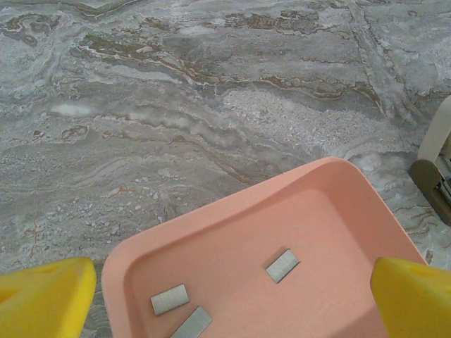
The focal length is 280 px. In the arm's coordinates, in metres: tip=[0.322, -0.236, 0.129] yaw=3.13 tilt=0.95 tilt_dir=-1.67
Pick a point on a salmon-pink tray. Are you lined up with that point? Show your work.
Salmon-pink tray: at (232, 212)
Where the gripper would land if it went straight down: (214, 297)
Gap right in the picture: about 0.011 m
Gap up in the picture: about 0.056 m
Picture right, in the arm's axes = (cos(yaw), sin(yaw)) = (cos(3.13), sin(3.13)) = (-1.000, 0.012)
Picture up, in the arm's axes = (-sin(yaw), cos(yaw)) = (-0.012, -1.000)
Move = gap right * picture right + gap up * picture up = 0.011 * (-1.000, 0.012) + 0.056 * (-0.012, -1.000) = (-0.012, -0.056) m
Target = tip + move = (0.322, -0.236) + (-0.012, -0.056) = (0.310, -0.292) m
Length of the move = sqrt((-0.012)^2 + (-0.056)^2) = 0.057 m
Lined up (within 0.02 m)? 0.057 >= 0.02, so no
